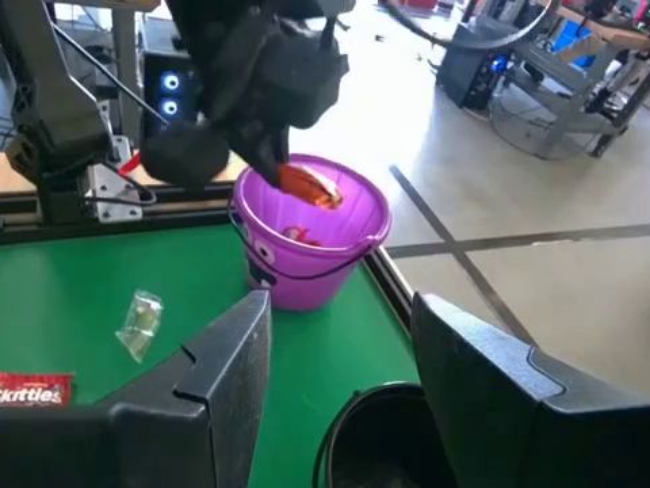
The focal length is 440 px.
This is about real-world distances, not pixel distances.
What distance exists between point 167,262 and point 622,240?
269.8cm

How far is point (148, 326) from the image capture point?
443 millimetres

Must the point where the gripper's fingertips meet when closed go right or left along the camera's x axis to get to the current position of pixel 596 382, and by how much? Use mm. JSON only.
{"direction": "right", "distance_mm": 33}

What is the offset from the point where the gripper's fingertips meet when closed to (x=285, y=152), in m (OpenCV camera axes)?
(-0.042, -0.097, 0.272)

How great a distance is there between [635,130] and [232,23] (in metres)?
4.716

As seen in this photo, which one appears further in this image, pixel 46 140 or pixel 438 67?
pixel 438 67

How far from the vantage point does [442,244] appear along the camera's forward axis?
2080 millimetres

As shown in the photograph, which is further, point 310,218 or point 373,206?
point 310,218

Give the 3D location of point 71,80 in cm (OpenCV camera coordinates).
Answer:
(-25.5, -16.4, 43.1)

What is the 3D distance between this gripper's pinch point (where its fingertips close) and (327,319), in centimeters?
41.9

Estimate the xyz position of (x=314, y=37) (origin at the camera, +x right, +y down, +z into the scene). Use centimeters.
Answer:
(-0.7, -13.8, 29.3)

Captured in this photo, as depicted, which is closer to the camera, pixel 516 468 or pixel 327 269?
pixel 516 468

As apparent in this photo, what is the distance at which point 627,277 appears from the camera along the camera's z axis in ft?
7.327

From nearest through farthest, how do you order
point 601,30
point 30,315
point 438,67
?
point 30,315, point 601,30, point 438,67

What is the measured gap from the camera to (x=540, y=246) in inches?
89.24

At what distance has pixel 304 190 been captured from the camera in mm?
382

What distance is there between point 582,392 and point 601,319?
2.245 metres

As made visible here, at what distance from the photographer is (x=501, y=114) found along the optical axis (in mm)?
3350

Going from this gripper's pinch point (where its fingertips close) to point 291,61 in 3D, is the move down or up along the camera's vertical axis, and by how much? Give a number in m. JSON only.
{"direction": "up", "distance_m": 0.138}

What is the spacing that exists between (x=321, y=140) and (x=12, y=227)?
7.205 feet

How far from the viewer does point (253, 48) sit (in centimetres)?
28.9

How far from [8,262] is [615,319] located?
223.8 centimetres

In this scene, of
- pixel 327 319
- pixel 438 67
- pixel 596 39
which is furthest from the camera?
pixel 438 67

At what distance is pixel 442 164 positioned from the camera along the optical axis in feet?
8.822

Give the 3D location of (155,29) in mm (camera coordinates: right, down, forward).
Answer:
(-753, -951, 1914)

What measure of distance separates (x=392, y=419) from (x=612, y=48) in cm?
311.1

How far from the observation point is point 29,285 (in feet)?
1.489
